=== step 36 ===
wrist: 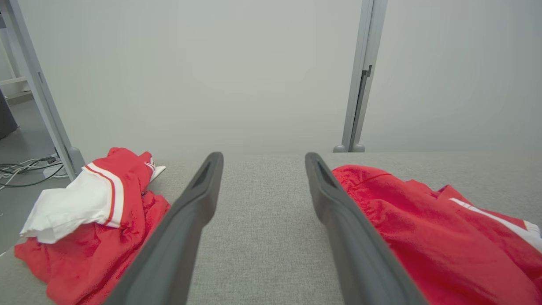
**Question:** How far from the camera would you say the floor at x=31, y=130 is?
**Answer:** 148.7 cm

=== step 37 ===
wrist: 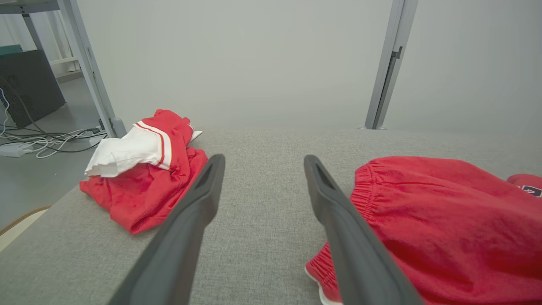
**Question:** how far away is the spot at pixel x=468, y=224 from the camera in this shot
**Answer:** 13.9 cm

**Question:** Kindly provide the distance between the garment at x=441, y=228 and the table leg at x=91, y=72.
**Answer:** 106.0 cm

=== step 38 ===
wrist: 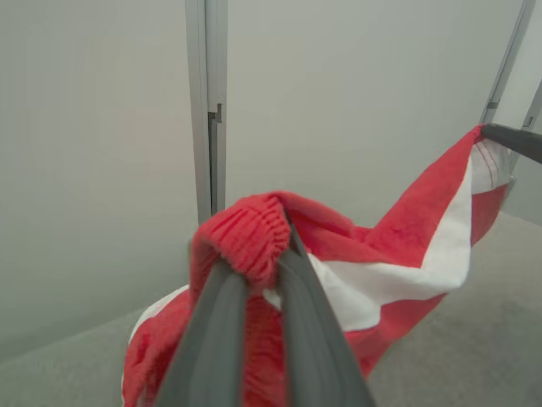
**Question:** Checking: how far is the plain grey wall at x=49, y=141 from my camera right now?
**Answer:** 36.3 cm

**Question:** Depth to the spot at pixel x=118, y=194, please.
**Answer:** 44.2 cm

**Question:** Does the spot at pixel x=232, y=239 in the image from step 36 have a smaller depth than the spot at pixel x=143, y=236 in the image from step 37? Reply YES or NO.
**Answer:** NO

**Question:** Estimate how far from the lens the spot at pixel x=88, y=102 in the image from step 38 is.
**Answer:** 36.6 cm

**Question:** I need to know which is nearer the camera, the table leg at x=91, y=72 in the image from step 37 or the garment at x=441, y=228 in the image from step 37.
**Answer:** the garment

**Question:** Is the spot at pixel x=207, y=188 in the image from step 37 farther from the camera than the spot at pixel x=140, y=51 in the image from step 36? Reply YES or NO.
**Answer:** NO

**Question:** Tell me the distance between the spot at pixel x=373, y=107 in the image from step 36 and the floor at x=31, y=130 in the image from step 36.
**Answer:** 224.4 cm

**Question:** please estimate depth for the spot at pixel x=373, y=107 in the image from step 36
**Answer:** 68.6 cm

